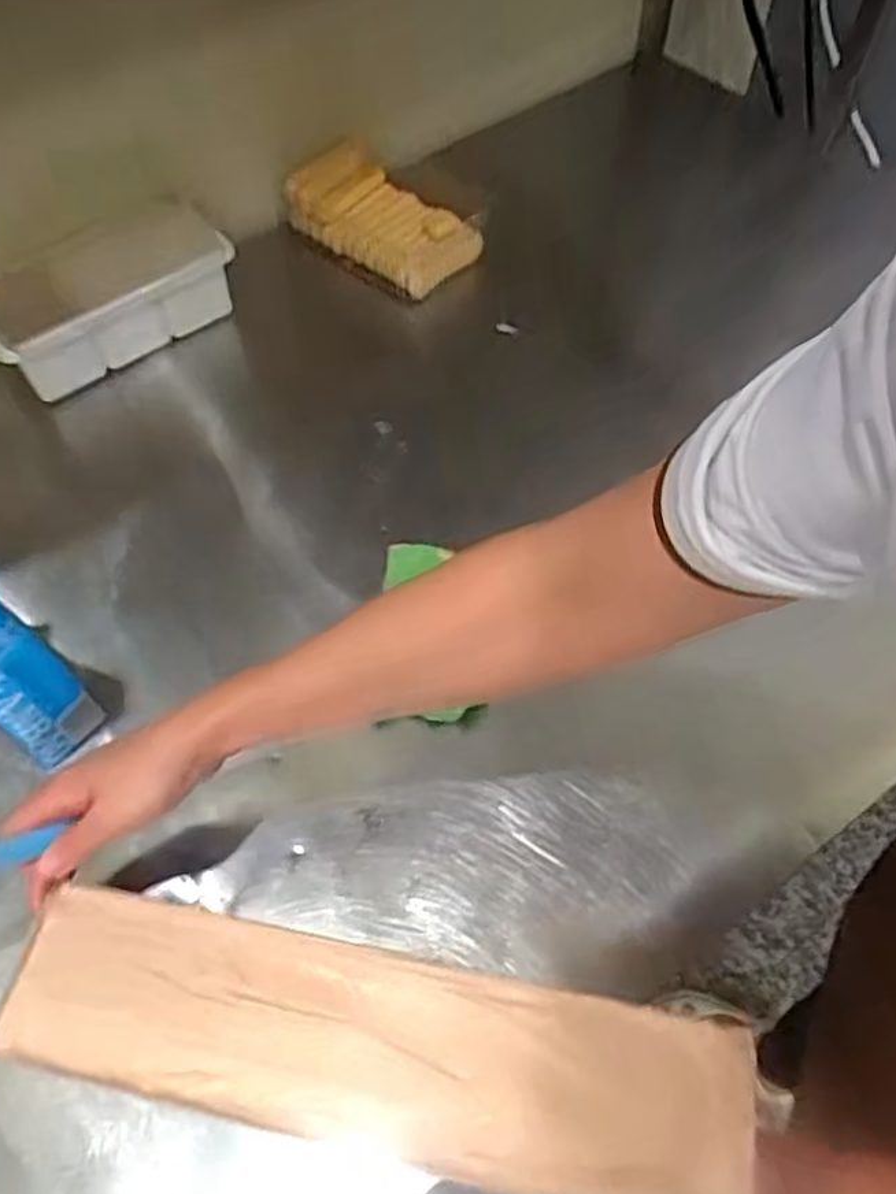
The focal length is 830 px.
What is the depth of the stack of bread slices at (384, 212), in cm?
83.9
